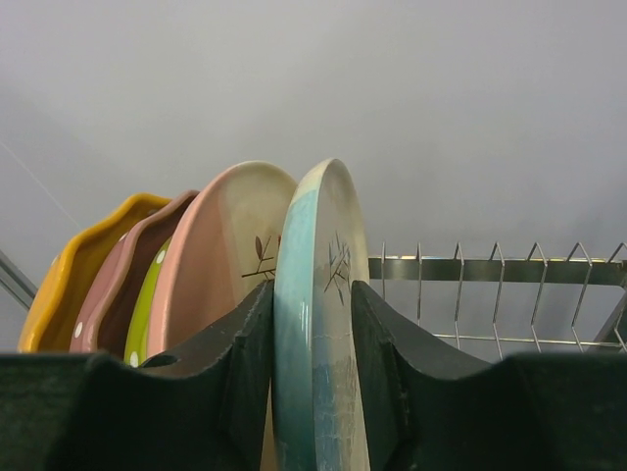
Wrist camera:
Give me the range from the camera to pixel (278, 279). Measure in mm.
That's 132 mm.

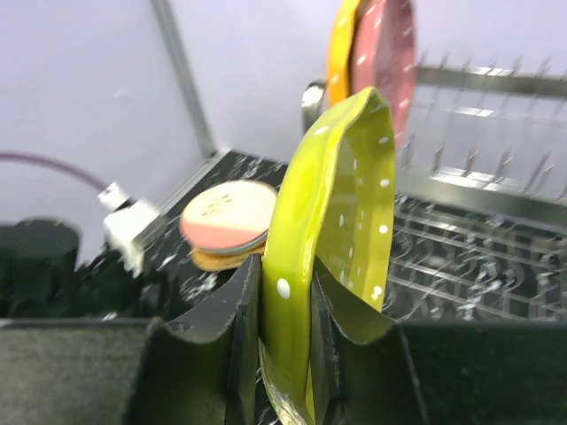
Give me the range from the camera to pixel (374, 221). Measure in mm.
That's 237 mm.

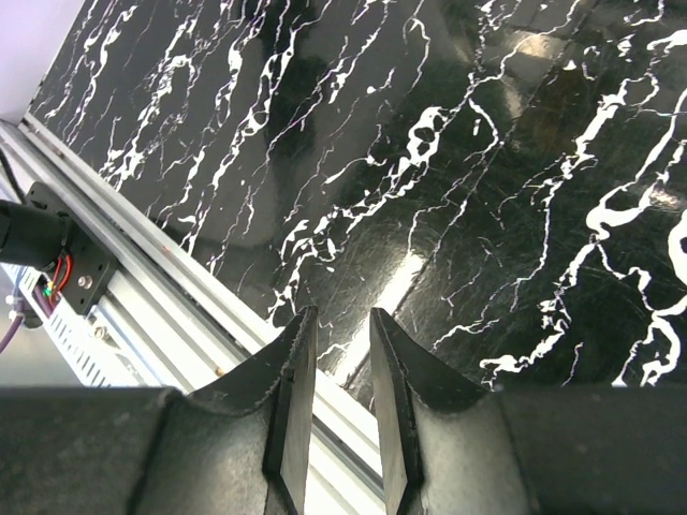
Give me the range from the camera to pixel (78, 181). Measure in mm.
That's 481 mm.

